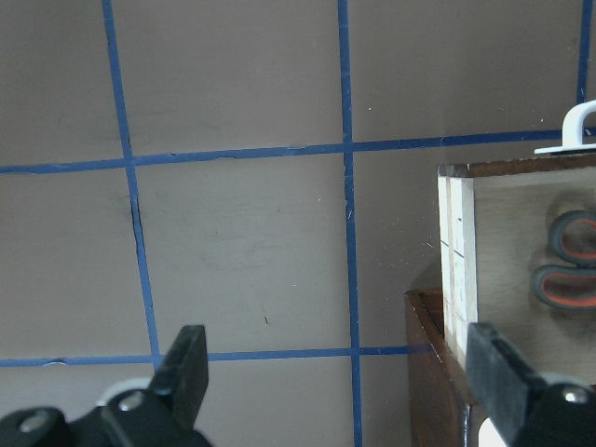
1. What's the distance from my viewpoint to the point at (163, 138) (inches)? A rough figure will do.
19 inches.
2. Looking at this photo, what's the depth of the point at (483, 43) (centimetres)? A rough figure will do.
It's about 44 centimetres away.
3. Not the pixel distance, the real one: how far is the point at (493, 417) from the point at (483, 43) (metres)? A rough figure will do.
They're about 0.42 metres apart.
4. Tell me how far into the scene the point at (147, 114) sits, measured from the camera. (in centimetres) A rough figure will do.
Its depth is about 47 centimetres.
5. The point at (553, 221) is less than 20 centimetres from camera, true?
No.
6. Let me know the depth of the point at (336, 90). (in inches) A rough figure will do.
18 inches, roughly.
